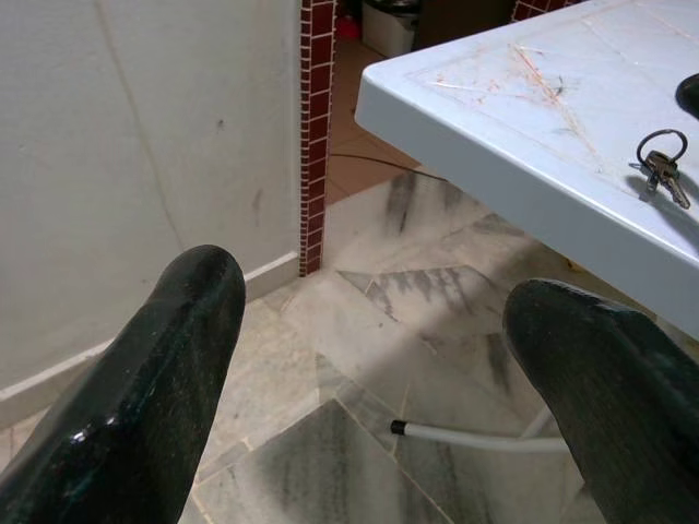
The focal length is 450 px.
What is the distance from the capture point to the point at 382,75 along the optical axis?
35.2cm

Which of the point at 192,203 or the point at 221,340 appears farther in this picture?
the point at 192,203

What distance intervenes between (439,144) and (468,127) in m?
0.02

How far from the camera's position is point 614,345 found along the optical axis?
7.0 centimetres

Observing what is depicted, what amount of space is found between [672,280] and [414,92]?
21.2cm

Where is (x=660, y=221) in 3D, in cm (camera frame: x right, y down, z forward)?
(17.5, -2.1, 25.2)

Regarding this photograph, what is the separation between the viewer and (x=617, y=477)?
6.9cm

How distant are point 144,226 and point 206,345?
30.63 inches

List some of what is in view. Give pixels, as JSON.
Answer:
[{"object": "ring", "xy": [660, 164]}]

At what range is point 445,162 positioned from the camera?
0.33m

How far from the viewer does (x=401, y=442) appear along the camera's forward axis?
0.87 metres

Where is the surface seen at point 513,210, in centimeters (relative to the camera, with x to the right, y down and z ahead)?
(10.7, -3.3, 29.8)

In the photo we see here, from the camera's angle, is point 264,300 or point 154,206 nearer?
point 154,206

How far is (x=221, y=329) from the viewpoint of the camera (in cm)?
8.5

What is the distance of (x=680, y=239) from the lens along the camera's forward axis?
9.55 inches

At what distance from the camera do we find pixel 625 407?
0.217 feet

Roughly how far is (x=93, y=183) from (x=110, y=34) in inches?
8.61

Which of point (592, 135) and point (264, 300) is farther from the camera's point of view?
point (264, 300)
